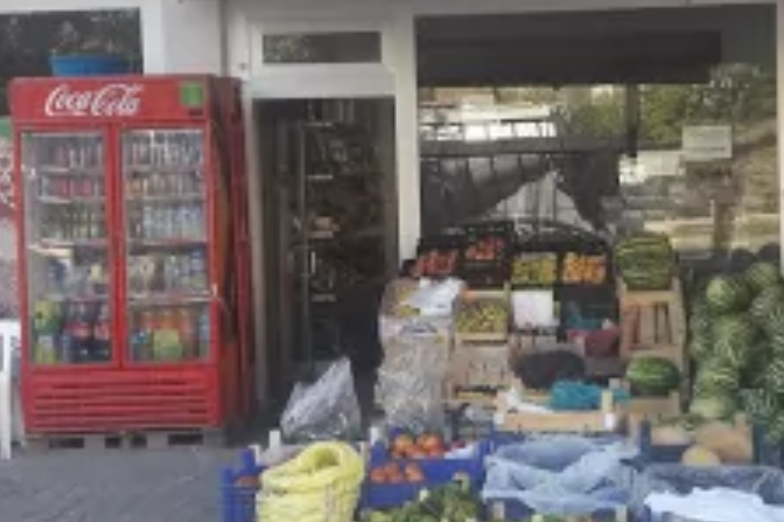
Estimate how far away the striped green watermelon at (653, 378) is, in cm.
875.8
